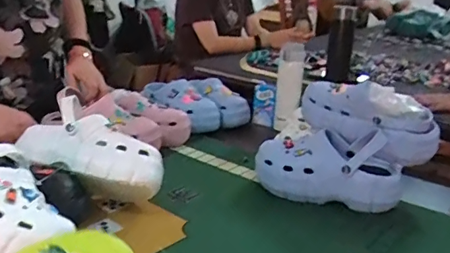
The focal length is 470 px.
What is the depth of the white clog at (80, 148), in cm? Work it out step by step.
Edges: (35, 125), (149, 199)
True size ≈ 23.2 cm
Size in pixels = sqrt((149 - 35)^2 + (199 - 125)^2) = 136 px
Distance = focal length * true size / size in pixels = 470 * 23.2 / 136 = 80.2 cm
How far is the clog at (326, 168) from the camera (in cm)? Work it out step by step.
Edges: (255, 168), (401, 173)
True size ≈ 27.8 cm
Size in pixels = sqrt((401 - 255)^2 + (173 - 168)^2) = 146 px
Distance = focal length * true size / size in pixels = 470 * 27.8 / 146 = 89.5 cm
